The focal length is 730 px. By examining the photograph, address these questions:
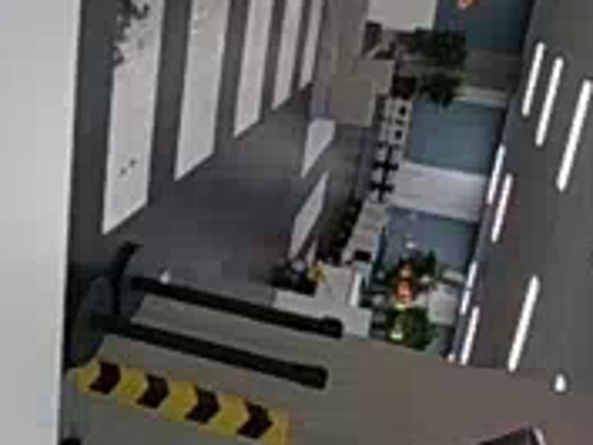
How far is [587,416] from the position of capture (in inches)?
115.54

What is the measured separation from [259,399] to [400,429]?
0.505 metres

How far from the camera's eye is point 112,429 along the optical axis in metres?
2.656

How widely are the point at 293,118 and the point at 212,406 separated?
11.974 ft

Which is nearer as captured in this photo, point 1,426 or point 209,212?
point 1,426

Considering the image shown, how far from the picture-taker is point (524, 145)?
11.821 meters

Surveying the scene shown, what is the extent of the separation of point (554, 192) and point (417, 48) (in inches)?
241.77

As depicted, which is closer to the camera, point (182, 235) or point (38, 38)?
point (38, 38)

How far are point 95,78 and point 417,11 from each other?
6892 millimetres

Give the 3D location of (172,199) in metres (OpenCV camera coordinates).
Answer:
(-0.576, -0.109, 3.305)

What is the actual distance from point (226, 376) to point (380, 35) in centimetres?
756.1

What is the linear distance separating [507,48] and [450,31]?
108.6cm

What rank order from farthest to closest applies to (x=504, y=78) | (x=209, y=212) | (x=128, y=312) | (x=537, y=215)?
(x=504, y=78) > (x=537, y=215) > (x=209, y=212) > (x=128, y=312)

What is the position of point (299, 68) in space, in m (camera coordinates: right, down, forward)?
(0.013, -1.222, 5.731)

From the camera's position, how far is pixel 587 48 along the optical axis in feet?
28.141

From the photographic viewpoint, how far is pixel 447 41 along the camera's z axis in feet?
46.155

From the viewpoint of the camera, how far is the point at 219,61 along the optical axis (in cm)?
358.2

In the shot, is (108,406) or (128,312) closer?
(108,406)

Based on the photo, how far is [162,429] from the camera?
2.612 m

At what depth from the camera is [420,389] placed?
292.7cm

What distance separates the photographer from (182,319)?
3.213 meters

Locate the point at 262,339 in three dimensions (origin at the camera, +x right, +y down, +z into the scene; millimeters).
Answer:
(-155, 505, 3189)

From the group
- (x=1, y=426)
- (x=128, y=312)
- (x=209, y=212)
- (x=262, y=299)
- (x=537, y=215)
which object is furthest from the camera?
(x=537, y=215)
